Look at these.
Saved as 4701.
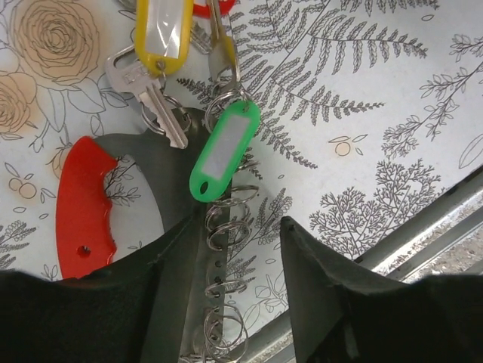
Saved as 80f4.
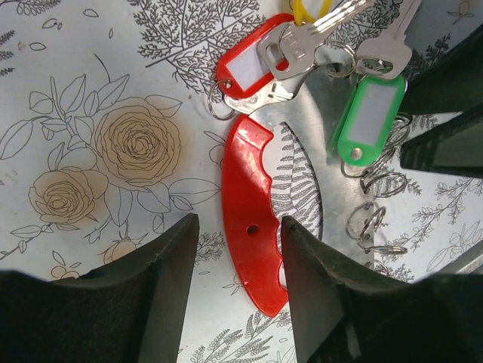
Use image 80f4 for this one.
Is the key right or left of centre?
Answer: Right.
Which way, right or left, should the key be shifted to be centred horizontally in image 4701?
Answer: Right.
